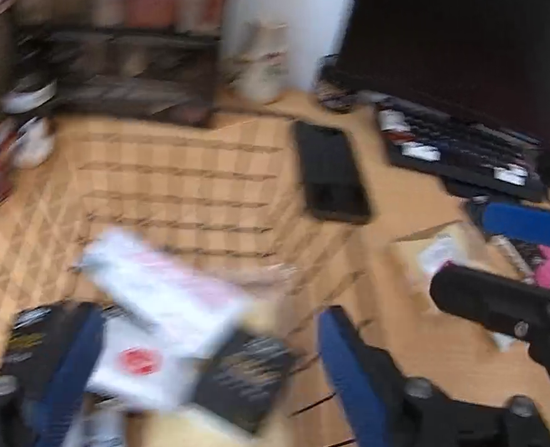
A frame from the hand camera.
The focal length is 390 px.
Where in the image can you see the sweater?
Sweater not visible.

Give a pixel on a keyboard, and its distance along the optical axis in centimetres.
[456, 151], 50 cm

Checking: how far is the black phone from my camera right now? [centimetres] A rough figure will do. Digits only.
43

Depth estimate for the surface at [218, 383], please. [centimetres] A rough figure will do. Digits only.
20

